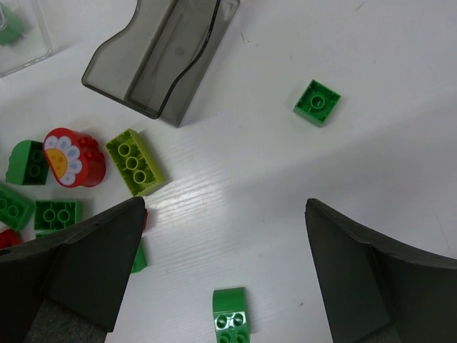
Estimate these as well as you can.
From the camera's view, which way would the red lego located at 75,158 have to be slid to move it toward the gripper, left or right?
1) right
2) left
1
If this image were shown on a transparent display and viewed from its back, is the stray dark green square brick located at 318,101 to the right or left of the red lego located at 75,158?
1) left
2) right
1
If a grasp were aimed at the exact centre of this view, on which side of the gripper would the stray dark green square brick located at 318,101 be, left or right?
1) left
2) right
2
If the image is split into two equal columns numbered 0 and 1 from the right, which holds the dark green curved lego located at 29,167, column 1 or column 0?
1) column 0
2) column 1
2
